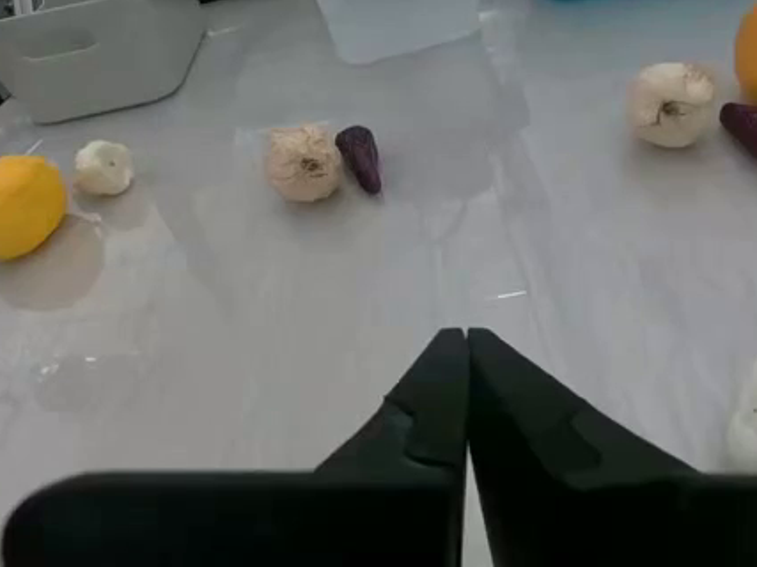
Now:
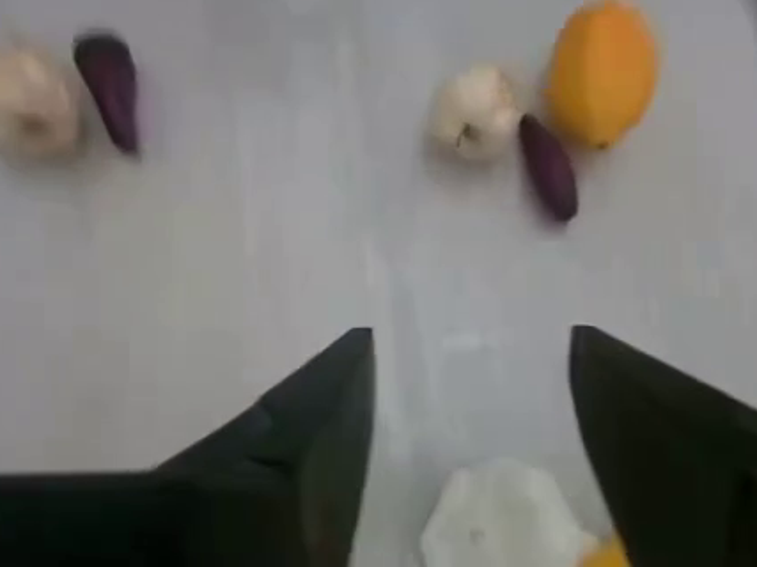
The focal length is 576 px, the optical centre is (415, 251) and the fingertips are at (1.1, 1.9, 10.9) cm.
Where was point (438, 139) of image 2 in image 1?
[640, 132]
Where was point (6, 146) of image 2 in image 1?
[289, 196]
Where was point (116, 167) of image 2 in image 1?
[365, 205]
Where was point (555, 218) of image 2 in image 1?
out of view
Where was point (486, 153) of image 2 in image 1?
[690, 130]
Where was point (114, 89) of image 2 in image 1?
[362, 148]
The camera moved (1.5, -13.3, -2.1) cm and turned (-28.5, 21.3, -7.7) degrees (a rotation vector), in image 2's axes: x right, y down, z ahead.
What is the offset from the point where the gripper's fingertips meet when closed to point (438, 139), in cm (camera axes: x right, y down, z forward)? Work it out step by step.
Same point in image 1: (640, 132)
Lens distortion: small
Without the rotation = (640, 132) rotated by (28.5, -21.3, 7.7) degrees = (475, -182)
Shift in y = -182 - 139 = -321 px
Pixels from centre = -182 - 251 = -433 px
Depth = (focal length · move down - pixels from centre · move ahead) / shift = (576 · (-13.3) - (-433) · (-2.1)) / (-321) = (-7660.8 - 909.3) / (-321) = -8570.1 / (-321) = 26.7 cm
Right of the camera = (x - centre x) · depth / focal length = (438 - 415) · 26.7 / 576 = 1.1 cm
Down from the camera = (y - centre y) · depth / focal length = (139 - 251) · 26.7 / 576 = -5.2 cm
Offset = (right, down, depth) - fingertips = (1.1, -5.2, 26.7) - (1.1, 1.9, 10.9) = (0.0, -7.1, 15.8) cm
Is that point where the fingertips would close? no
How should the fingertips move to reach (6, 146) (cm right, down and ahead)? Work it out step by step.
Same point in image 1: (289, 196)
Lens distortion: small
Without the rotation = (289, 196) rotated by (28.5, -21.3, 7.7) degrees = (0, -234)
Shift in y = -234 - 146 = -380 px
Pixels from centre = -234 - 251 = -485 px
Depth = (focal length · move down - pixels from centre · move ahead) / shift = (576 · (-13.3) - (-485) · (-2.1)) / (-380) = (-7660.8 - 1018.5) / (-380) = -8679.3 / (-380) = 22.8 cm
Right of the camera ≈ -16.4 cm
Down from the camera ≈ -4.2 cm
Offset = (right, down, depth) - fingertips = (-16.4, -4.2, 22.8) - (1.1, 1.9, 10.9) = (-17.5, -6.1, 11.9) cm
Is that point where the fingertips would close? no
